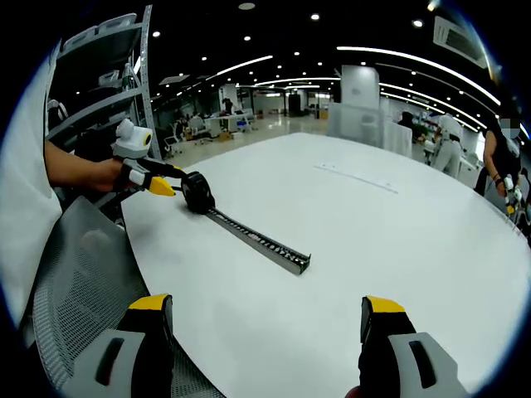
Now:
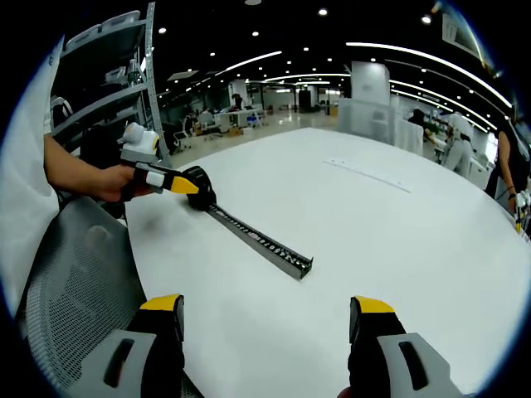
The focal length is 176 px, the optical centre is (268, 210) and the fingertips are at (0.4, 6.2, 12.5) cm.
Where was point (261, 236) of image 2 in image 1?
[261, 237]
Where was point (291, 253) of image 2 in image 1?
[290, 251]
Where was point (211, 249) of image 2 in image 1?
[214, 251]
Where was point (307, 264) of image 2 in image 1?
[305, 260]
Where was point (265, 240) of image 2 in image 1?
[265, 241]
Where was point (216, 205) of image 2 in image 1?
[215, 209]
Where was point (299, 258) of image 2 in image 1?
[298, 255]
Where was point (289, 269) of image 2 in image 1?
[289, 265]
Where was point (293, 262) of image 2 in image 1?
[292, 259]
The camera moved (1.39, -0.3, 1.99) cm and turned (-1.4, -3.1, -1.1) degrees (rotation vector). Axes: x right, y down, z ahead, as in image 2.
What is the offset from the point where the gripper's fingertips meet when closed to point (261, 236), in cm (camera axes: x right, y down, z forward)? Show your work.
Match in image 1: (261, 237)
Lens distortion: small
Corrected for the turn = (261, 237) rotated by (1.4, 3.1, 1.1) degrees = (270, 233)
Disparity in x = 270 - 261 = 9 px, too small to triangulate
Depth ~ 26.8 cm
Right of the camera ~ -1.0 cm
Down from the camera ~ 4.1 cm
Offset = (right, down, depth) - fingertips = (-1.0, 4.1, 26.8) - (0.4, 6.2, 12.5) = (-1.4, -2.1, 14.3) cm
Between the fingers? no
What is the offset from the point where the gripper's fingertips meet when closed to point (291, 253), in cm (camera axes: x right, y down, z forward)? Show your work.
Match in image 1: (290, 251)
Lens distortion: small
Corrected for the turn = (290, 251) rotated by (1.4, 3.1, 1.1) degrees = (299, 247)
Disparity in x = 299 - 291 = 8 px, too small to triangulate
Depth ~ 23.4 cm
Right of the camera ~ 3.2 cm
Down from the camera ~ 5.9 cm
Offset = (right, down, depth) - fingertips = (3.2, 5.9, 23.4) - (0.4, 6.2, 12.5) = (2.8, -0.3, 10.9) cm
Between the fingers? no
